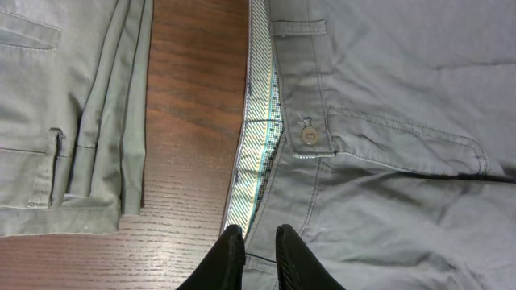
What is the full left/right, up/down, forward/back move of the jaws toward the grey cloth at pixel [74, 43]?
You'd move 0.122m left, 0.058m up and 0.112m forward.

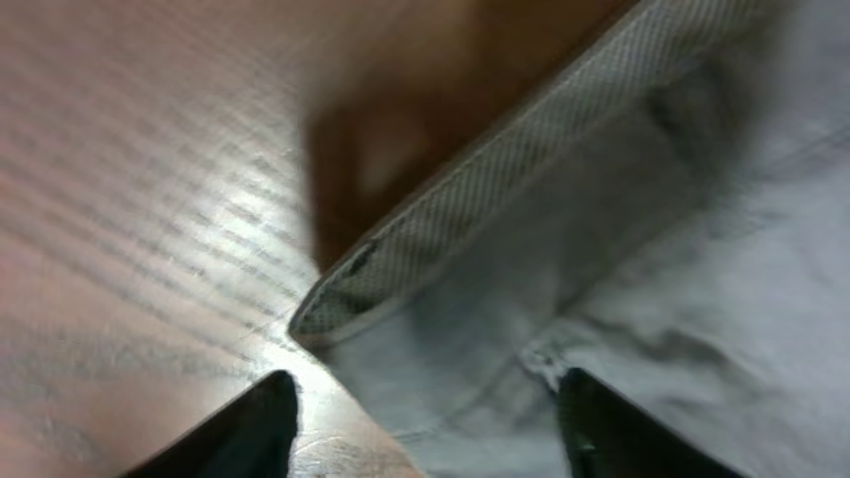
What is the full left/right, up/down, forward/back move of the jaws toward the grey cloth at pixel [662, 254]?
You'd move 0.064m right, 0.018m up and 0.032m forward.

